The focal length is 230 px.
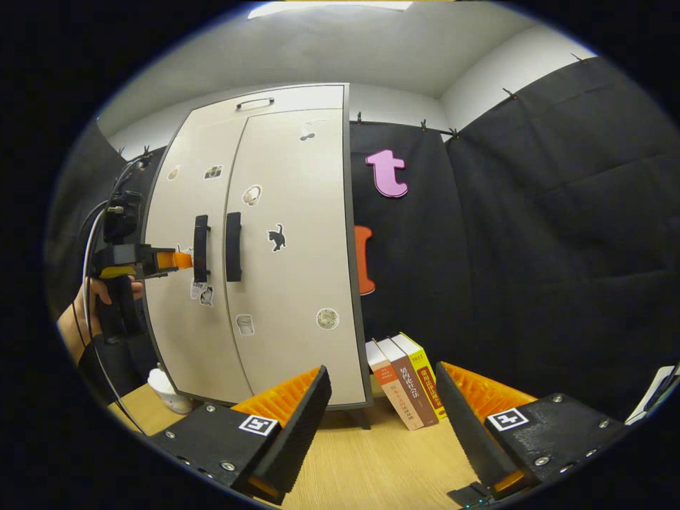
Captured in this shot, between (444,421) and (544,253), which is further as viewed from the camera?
(544,253)

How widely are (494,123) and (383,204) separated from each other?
71.5cm

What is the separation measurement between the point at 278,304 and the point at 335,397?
26.0 cm

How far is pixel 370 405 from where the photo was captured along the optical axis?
1.320 feet

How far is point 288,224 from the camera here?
44.6cm

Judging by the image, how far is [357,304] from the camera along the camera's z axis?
433 millimetres

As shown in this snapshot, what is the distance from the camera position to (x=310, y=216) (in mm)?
451

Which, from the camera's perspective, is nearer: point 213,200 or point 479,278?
point 213,200

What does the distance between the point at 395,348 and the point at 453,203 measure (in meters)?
0.820

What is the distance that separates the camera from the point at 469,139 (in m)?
0.884

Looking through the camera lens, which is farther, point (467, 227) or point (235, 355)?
point (467, 227)

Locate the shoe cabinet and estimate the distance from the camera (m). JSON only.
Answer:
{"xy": [292, 283], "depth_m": 0.434}

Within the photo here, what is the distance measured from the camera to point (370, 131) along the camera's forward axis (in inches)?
40.75

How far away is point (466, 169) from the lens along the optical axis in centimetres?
92.4

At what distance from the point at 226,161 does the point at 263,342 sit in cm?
47.5

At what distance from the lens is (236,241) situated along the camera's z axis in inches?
15.60

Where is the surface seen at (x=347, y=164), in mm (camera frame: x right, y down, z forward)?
(10, -229, 472)

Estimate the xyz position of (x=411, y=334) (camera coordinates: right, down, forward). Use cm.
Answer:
(29.5, 38.6, 87.0)
